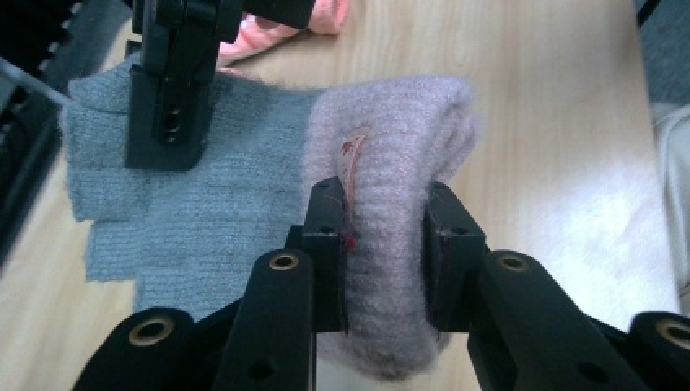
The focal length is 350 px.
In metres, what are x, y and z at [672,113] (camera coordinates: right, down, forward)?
(0.237, -0.060, 0.254)

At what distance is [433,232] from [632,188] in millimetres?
217

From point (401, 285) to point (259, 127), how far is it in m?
0.096

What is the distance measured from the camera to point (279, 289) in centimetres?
6.4

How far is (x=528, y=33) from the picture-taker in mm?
289

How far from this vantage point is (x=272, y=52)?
1.248 ft

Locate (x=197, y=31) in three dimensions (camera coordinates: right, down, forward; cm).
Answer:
(-4.4, -4.9, 10.4)

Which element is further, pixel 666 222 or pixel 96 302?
pixel 96 302

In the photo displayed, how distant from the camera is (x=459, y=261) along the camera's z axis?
7.5 centimetres

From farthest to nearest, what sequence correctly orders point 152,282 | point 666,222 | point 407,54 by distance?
point 407,54 > point 666,222 > point 152,282

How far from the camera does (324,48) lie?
1.175ft

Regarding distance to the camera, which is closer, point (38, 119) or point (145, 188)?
point (145, 188)

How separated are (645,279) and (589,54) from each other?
6.60 inches

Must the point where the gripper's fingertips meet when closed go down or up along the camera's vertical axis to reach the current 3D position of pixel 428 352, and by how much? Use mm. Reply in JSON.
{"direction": "down", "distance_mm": 32}

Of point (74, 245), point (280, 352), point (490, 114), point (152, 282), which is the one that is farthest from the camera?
point (74, 245)

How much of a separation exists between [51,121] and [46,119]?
0.044 m

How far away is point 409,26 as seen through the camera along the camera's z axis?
333 mm

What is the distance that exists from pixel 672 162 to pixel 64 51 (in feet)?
7.929

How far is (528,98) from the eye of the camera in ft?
0.880

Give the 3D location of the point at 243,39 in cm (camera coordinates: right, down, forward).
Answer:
(-10.5, -16.0, 36.1)

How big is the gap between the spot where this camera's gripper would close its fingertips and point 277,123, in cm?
6.6

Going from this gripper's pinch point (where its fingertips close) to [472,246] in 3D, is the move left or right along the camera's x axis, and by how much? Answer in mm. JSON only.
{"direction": "right", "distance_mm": 17}

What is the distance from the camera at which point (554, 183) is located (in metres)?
0.239

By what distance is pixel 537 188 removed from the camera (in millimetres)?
241

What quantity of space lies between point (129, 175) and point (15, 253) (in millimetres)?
390

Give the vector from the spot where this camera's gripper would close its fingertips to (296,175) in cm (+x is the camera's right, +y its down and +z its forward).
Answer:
(-2.8, -1.5, 2.2)

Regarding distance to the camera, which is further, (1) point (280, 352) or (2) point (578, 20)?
(2) point (578, 20)
